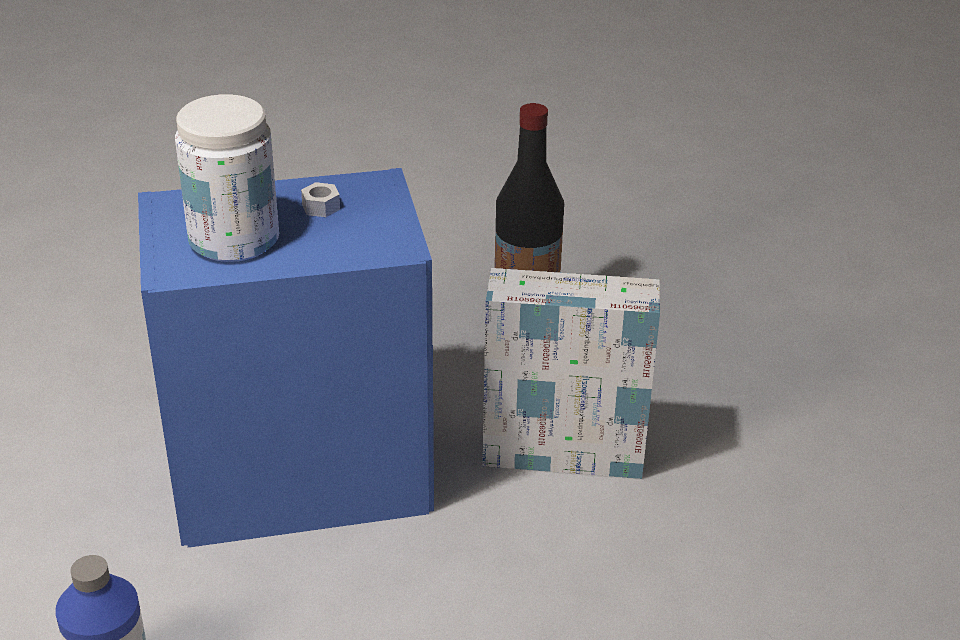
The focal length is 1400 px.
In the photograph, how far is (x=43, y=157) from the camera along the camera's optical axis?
1.998 meters

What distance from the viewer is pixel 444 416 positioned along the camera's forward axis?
1549 millimetres

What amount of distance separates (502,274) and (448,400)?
0.232m

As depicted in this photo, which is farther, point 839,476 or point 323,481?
point 839,476

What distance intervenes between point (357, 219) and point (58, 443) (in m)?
0.455

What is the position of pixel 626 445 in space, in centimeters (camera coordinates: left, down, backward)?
(-15.1, 12.9, -144.6)

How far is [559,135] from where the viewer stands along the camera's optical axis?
2.070 meters

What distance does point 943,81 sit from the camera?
2230mm

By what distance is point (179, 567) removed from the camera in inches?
53.59

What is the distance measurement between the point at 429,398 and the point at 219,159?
0.317 metres

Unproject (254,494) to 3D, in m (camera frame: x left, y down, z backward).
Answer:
(0.219, 0.169, -1.360)

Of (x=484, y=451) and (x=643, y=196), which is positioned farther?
(x=643, y=196)

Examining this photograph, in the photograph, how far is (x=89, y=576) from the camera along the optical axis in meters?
1.156

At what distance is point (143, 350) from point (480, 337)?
0.395 m

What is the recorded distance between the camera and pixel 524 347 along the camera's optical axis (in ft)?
4.543

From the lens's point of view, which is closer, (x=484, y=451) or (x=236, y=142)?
(x=236, y=142)

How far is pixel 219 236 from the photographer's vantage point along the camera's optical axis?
1.219m
